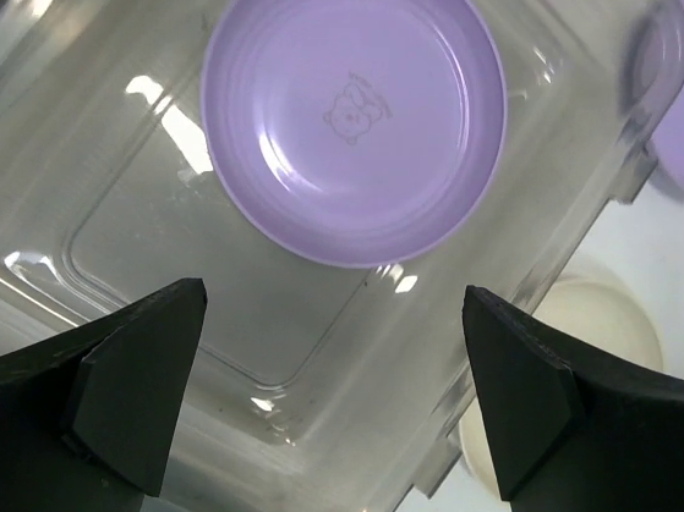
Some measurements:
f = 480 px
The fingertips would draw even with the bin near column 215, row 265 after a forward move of 108 mm.
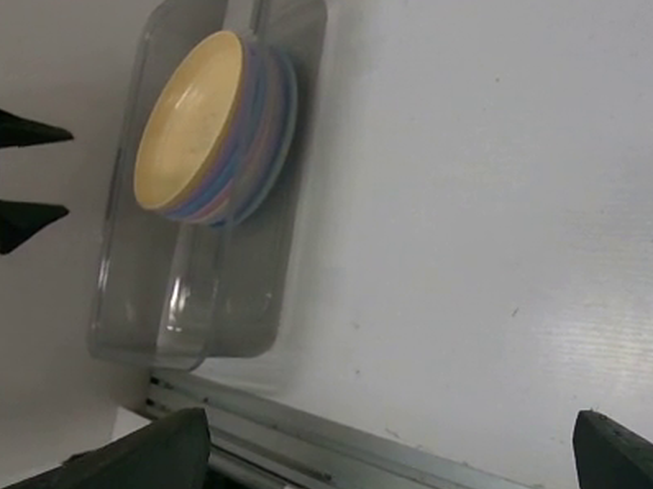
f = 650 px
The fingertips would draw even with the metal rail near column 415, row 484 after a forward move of 143 mm.
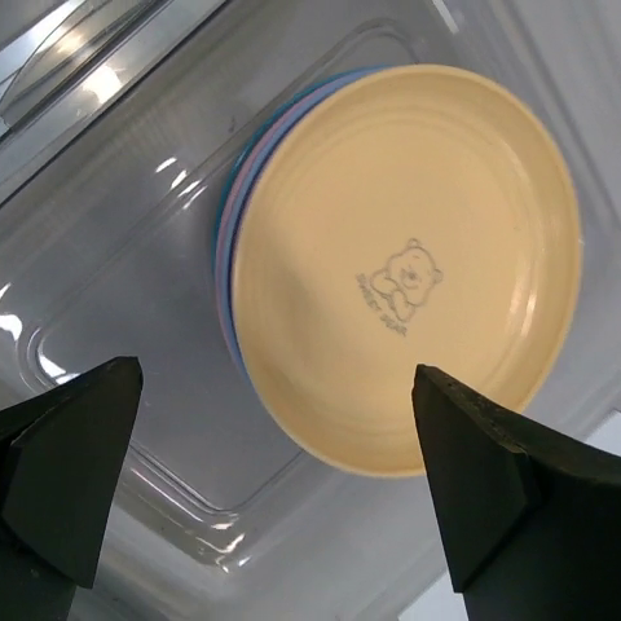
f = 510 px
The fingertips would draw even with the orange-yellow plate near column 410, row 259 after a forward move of 113 mm.
